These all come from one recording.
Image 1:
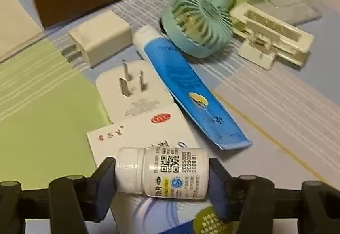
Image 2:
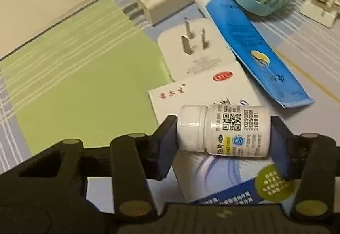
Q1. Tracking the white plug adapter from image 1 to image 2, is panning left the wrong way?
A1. yes

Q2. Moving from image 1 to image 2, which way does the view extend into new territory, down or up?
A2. down

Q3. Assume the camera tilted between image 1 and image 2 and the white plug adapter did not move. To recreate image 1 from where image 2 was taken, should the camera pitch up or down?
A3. up

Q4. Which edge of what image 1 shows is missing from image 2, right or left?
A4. right

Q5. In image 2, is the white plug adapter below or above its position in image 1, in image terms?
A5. above

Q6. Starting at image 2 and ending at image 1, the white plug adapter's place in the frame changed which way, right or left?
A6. left

